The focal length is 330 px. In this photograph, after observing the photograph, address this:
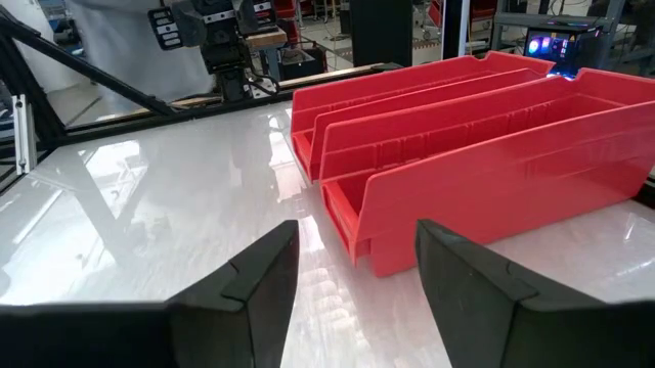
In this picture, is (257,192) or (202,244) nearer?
(202,244)

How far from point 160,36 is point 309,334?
47.0 centimetres

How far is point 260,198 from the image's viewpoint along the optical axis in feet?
1.21

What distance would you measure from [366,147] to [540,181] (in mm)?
143

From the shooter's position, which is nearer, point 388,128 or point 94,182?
point 388,128

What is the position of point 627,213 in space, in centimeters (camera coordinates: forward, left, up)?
(29.7, -27.2, -2.8)

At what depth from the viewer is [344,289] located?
0.25 m

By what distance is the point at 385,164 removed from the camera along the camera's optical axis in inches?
12.52

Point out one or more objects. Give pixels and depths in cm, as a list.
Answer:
- trays (462, 112): 31.6 cm

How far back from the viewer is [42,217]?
38.8 centimetres

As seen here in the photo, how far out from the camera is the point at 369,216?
0.22 m

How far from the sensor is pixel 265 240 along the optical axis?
0.288 feet

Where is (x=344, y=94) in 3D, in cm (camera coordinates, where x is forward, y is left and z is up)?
(41.5, -2.2, 10.9)

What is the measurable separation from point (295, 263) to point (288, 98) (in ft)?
2.11

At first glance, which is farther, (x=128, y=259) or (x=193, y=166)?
(x=193, y=166)

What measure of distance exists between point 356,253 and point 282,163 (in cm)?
22.5

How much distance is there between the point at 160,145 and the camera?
1.768 ft

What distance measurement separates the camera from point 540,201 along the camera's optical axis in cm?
27.5
